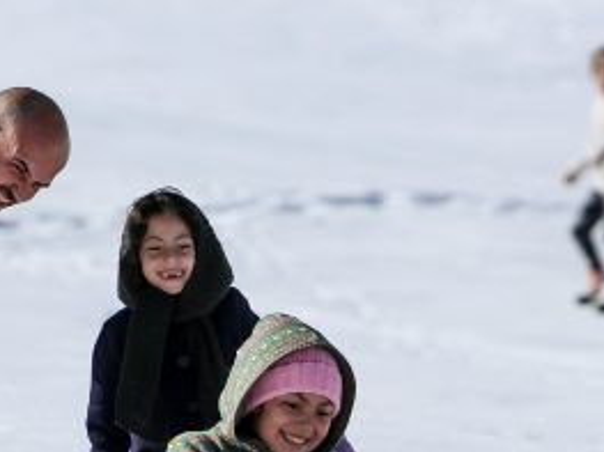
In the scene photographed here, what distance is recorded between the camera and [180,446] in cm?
857

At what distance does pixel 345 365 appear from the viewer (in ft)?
27.8

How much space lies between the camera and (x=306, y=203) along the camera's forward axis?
31600mm

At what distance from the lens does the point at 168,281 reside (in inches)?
421

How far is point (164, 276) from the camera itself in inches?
420

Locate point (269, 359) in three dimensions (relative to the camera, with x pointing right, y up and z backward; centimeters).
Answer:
(-6, -24, -841)

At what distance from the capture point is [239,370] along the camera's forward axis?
337 inches

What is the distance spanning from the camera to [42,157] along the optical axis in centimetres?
938

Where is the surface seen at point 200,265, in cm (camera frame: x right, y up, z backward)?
(-23, -9, -1076)

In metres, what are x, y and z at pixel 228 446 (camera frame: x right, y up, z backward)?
(-0.13, -0.40, -8.57)

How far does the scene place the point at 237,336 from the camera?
11.0m

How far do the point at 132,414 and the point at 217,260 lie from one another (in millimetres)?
409

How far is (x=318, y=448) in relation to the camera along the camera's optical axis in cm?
860
